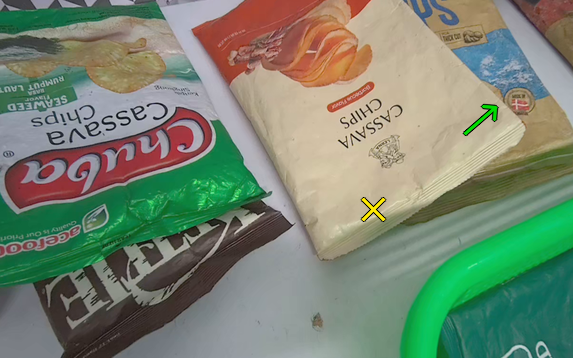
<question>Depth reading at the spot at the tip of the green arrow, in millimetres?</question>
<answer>264</answer>
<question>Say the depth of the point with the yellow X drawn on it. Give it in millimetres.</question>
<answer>262</answer>
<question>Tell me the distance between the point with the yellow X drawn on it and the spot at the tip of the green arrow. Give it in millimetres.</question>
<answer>131</answer>
